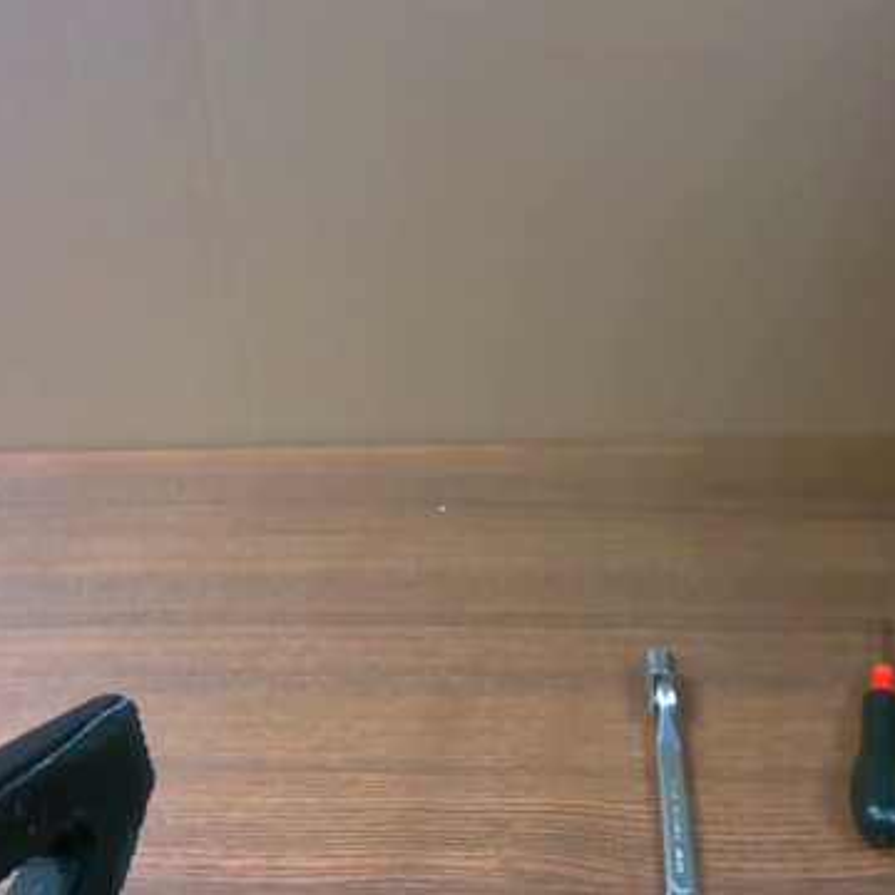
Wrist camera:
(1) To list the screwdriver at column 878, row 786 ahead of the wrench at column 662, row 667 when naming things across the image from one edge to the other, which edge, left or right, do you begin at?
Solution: Right.
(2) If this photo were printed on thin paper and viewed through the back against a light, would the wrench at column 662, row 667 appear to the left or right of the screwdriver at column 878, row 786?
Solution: Right.
